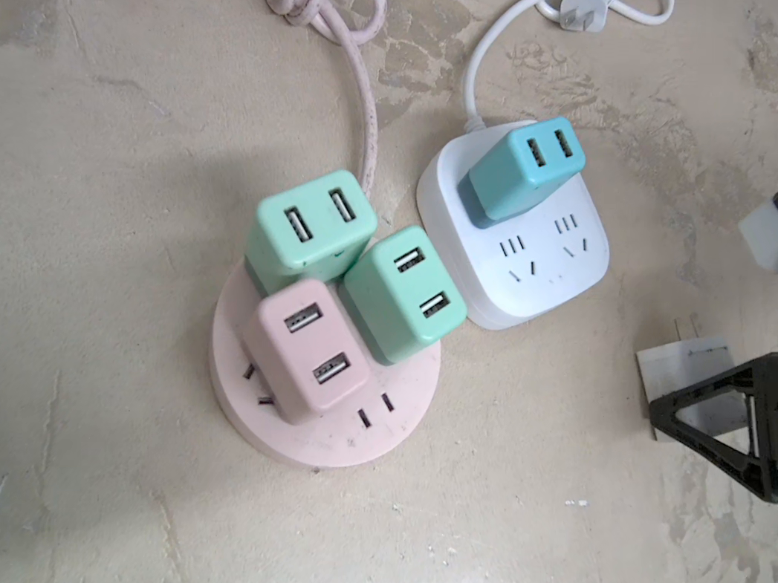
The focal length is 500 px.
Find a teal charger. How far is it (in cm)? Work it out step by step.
Position in the image: (527, 165)
Endpoints: (474, 192), (580, 143)
Size in the image = sqrt((580 - 474)**2 + (192 - 143)**2) = 117 px
Physical size ~ 5.2 cm
Distance from the camera = focal length * physical size / size in the image = 500 * 5.2 / 117 = 22.2 cm
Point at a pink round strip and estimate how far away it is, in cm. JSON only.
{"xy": [341, 435], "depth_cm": 20.8}
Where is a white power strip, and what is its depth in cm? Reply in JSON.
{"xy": [527, 266], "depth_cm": 26.4}
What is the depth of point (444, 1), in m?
0.32
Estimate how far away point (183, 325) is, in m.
0.22
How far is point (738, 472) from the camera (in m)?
0.27
